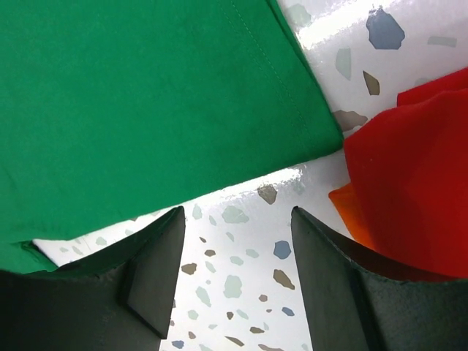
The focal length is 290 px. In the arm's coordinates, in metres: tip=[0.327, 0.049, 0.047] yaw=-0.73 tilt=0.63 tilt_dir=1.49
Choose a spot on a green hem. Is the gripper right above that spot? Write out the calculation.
Green hem: at (294, 82)
Spot straight below the gripper: (262, 187)
Offset right in the image: about 0.017 m
Offset up in the image: about 0.064 m
Image right, in the arm's axes = (cos(yaw), sin(yaw)) = (cos(-0.73), sin(-0.73)) = (0.745, -0.667)
Image up, in the arm's axes = (-sin(yaw), cos(yaw)) = (0.667, 0.745)
Move = offset right * image right + offset up * image up = 0.017 * (0.745, -0.667) + 0.064 * (0.667, 0.745) = (0.055, 0.036) m
Target = tip + move = (0.327, 0.049) + (0.055, 0.036) = (0.382, 0.085) m
Length of the move = sqrt(0.055^2 + 0.036^2) = 0.066 m
Lined up (within 0.02 m)? 0.066 >= 0.02, so no
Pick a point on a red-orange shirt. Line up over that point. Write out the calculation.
Red-orange shirt: at (413, 186)
Spot straight below the gripper: (262, 187)
Offset right in the image: about 0.073 m
Offset up in the image: about 0.033 m
Image right, in the arm's axes = (cos(yaw), sin(yaw)) = (cos(-0.73), sin(-0.73)) = (0.745, -0.667)
Image up, in the arm's axes = (-sin(yaw), cos(yaw)) = (0.667, 0.745)
Move = offset right * image right + offset up * image up = 0.073 * (0.745, -0.667) + 0.033 * (0.667, 0.745) = (0.076, -0.024) m
Target = tip + move = (0.327, 0.049) + (0.076, -0.024) = (0.403, 0.025) m
Length of the move = sqrt(0.076^2 + (-0.024)^2) = 0.080 m
Lined up already (within 0.02 m)? 0.080 >= 0.02, so no
